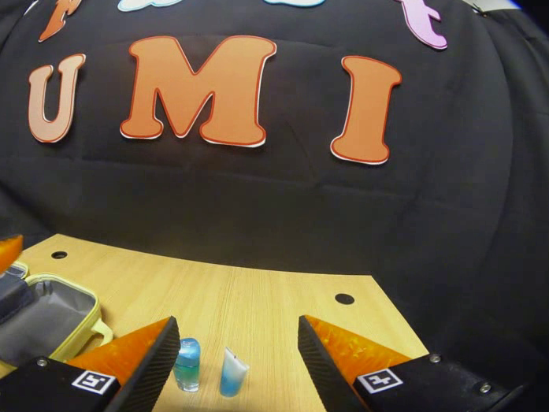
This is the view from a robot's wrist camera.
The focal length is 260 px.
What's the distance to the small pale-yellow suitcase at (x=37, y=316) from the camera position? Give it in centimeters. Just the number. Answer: 28.3
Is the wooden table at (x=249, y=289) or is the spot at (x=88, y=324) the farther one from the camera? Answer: wooden table at (x=249, y=289)
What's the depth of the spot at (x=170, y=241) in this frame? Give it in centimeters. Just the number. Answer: 66.1
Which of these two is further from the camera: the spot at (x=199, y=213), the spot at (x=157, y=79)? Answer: spot at (x=199, y=213)
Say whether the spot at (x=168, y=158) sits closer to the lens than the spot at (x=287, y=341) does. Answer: No
